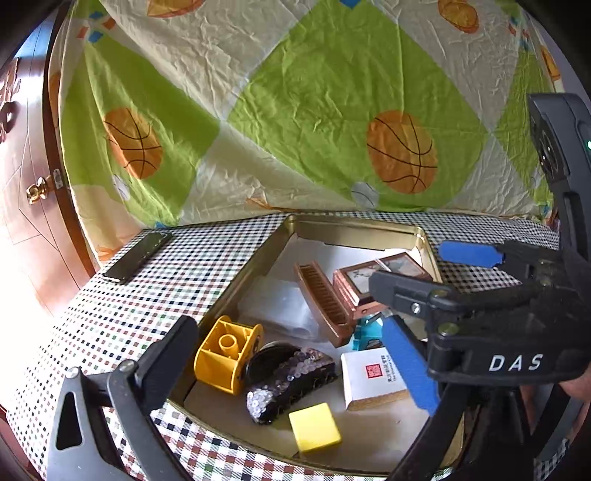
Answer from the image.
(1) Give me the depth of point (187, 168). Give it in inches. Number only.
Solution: 14.7
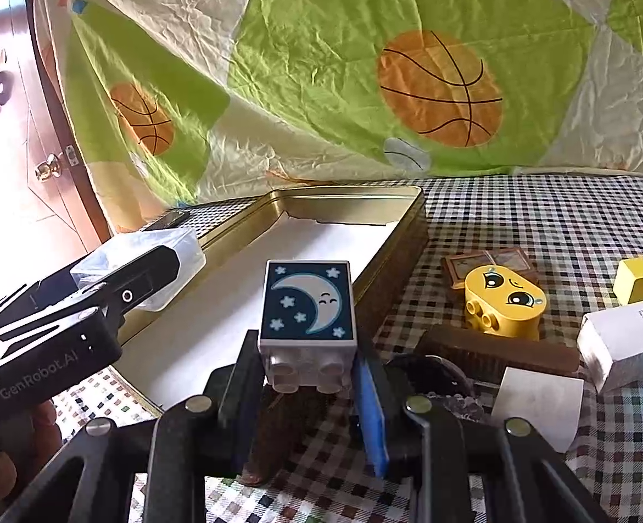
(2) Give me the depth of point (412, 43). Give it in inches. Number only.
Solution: 13.3
